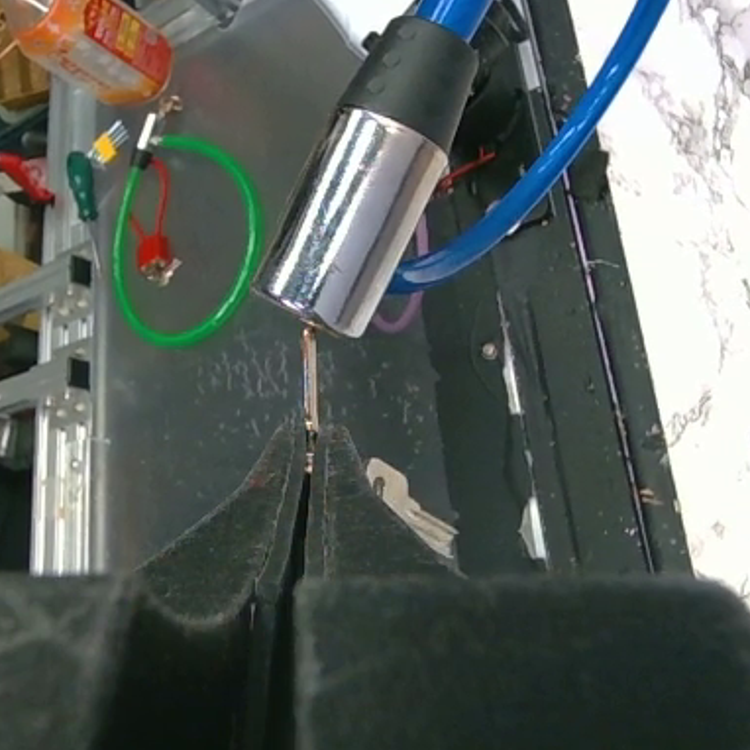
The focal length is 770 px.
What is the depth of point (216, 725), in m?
0.055
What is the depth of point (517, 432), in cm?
53.3
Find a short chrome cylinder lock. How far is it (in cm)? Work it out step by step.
Location: (372, 173)
Opposite edges: (300, 316), (446, 31)
Size in the image = √((446 - 300)² + (316 - 31)²) = 320 px
Actual size ≈ 5.9 cm
Depth = focal length × actual size / size in the image = 770 × 5.9 / 320 = 14.2 cm
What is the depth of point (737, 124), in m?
0.502
